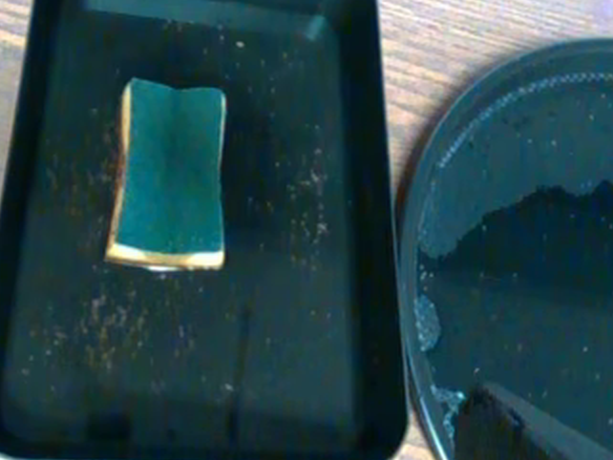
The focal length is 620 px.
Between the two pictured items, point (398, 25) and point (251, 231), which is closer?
point (251, 231)

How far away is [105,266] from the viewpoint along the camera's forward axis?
0.979 ft

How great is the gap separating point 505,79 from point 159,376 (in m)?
0.268

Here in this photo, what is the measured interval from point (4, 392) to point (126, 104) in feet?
0.486

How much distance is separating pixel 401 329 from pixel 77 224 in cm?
16.5

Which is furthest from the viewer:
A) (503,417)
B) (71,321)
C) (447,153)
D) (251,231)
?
(447,153)

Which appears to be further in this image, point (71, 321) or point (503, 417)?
point (71, 321)

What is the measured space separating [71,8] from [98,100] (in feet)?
0.197

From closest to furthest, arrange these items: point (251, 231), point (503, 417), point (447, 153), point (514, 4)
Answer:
point (503, 417)
point (251, 231)
point (447, 153)
point (514, 4)

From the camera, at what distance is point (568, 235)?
0.388 meters

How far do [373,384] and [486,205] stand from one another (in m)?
0.129

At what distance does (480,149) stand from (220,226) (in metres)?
0.177

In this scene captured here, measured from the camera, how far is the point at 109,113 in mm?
322

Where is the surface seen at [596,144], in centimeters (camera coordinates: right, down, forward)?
(17.7, -5.4, 41.6)

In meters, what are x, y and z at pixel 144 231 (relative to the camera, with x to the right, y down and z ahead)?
(-0.076, 0.001, 0.280)

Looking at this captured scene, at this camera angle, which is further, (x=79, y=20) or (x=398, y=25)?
(x=398, y=25)

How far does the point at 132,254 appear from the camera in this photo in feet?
0.921

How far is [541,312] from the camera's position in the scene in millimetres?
367

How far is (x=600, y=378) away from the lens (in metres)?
0.366

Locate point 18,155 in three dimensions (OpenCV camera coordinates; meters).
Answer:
(-0.140, -0.036, 0.283)

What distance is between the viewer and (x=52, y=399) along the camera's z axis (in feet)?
0.895

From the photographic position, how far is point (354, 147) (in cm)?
35.6

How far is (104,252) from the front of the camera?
11.80 inches
